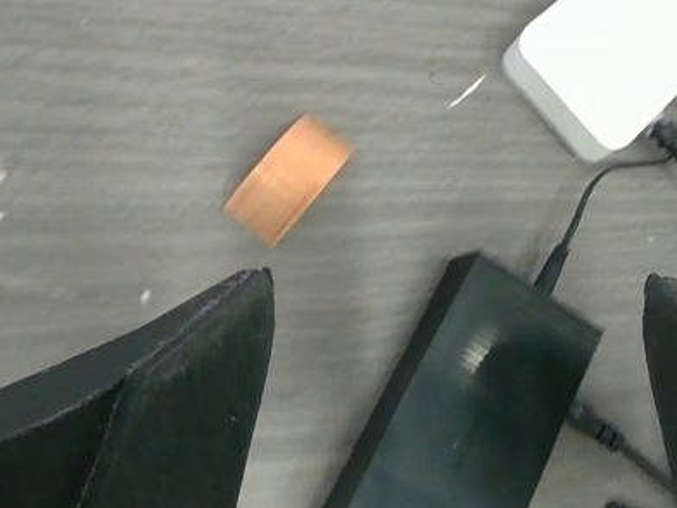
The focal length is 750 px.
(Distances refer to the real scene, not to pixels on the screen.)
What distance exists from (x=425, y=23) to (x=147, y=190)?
0.457 feet

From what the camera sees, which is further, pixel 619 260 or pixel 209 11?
pixel 619 260

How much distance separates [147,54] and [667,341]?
9.26 inches

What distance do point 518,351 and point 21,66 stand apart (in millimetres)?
212

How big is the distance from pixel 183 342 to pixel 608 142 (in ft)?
0.827

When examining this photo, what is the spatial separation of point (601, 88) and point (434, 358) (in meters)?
0.142

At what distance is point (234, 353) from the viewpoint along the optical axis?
0.130 metres

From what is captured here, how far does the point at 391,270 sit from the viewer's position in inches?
12.10

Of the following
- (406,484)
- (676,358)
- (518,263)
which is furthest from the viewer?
(518,263)

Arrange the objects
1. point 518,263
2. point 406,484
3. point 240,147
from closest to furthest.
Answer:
point 406,484, point 240,147, point 518,263

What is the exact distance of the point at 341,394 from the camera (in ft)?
0.970

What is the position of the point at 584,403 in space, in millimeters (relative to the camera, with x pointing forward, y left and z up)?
(307, -104, -63)

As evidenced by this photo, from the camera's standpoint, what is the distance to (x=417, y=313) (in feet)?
1.008

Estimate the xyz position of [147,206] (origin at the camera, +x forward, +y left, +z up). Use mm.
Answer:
(290, 68, 18)

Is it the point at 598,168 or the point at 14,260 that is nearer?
the point at 14,260

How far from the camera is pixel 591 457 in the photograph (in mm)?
316

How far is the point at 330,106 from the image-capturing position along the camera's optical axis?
312 millimetres

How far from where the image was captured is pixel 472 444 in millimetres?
277

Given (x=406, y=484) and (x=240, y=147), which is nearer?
(x=406, y=484)

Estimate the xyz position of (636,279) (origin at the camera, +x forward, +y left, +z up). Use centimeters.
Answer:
(33.5, -14.0, -1.2)

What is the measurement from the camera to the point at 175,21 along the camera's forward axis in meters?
0.302

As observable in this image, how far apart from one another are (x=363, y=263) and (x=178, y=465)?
20.1 centimetres

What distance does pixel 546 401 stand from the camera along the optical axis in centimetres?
28.6
